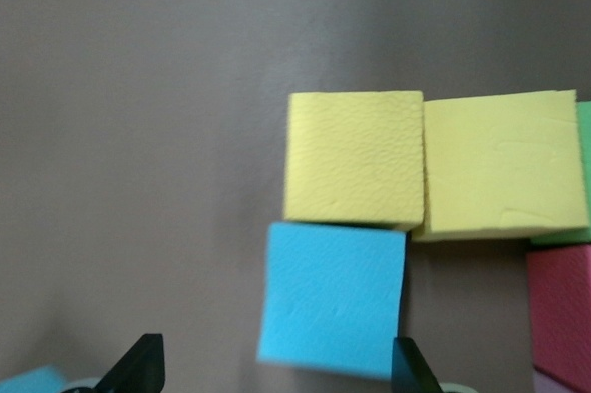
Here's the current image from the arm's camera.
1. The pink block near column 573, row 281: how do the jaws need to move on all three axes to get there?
5.0 inches right / 1.3 inches up / 0.2 inches forward
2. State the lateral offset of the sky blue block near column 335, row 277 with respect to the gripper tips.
0.9 inches right
